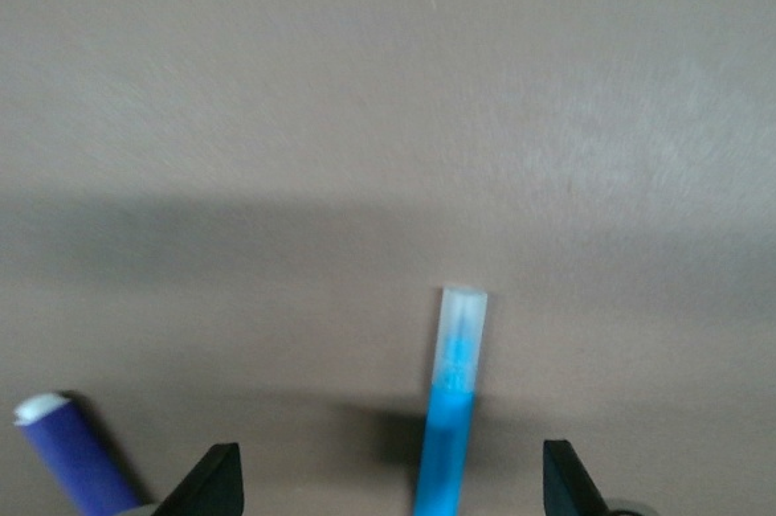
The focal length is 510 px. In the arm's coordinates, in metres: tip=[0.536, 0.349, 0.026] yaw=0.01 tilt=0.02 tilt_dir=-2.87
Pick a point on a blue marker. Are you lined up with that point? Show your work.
Blue marker: at (448, 455)
Where the gripper would land: (398, 417)
Error right in the image ~ 0.019 m
Error up in the image ~ -0.010 m
Image right, in the arm's axes = (cos(yaw), sin(yaw)) = (cos(0.01), sin(0.01)) = (1.000, 0.010)
Image up, in the arm's axes = (-sin(yaw), cos(yaw)) = (-0.010, 1.000)
Move = error right * image right + error up * image up = 0.019 * (1.000, 0.010) + (-0.010) * (-0.010, 1.000) = (0.019, -0.010) m
Goal = tip + move = (0.536, 0.349) + (0.019, -0.010) = (0.555, 0.339) m
Length of the move = sqrt(0.019**2 + (-0.010)**2) = 0.021 m
Lined up (within 0.02 m)? 0.021 >= 0.02, so no
